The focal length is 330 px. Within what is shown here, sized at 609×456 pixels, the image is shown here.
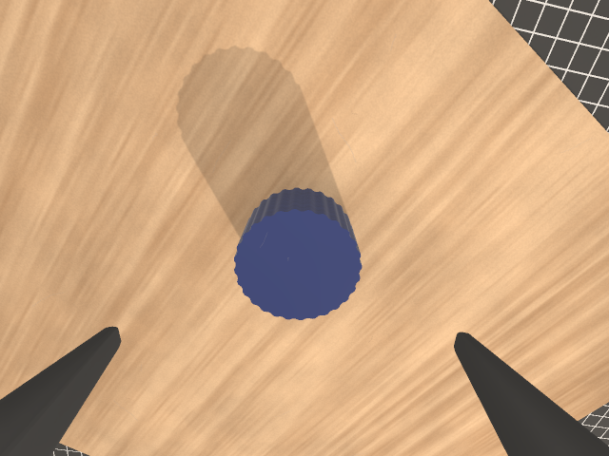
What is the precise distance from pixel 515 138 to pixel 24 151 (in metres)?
0.204

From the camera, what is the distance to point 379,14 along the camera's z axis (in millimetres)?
118

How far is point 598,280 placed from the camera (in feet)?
0.533

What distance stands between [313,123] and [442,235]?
7.8 cm

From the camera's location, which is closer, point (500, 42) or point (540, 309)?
point (500, 42)

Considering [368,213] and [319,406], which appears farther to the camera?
[319,406]

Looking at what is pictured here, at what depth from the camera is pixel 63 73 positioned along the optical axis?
0.127 metres

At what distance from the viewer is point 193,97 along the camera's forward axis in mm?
130

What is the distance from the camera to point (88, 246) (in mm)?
157

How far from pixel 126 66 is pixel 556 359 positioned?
25.4cm

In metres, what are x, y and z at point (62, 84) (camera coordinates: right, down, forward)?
(-0.094, -0.056, 0.128)

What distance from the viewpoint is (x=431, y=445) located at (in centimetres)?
21.3

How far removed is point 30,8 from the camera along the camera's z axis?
118mm

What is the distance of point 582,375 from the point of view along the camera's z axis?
188mm

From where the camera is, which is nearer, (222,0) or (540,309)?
(222,0)

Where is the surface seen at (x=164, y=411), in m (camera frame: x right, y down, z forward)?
(-0.086, 0.113, 0.202)

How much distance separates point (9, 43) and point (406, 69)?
0.489 ft

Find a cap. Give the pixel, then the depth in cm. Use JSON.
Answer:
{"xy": [298, 256], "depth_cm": 12.7}
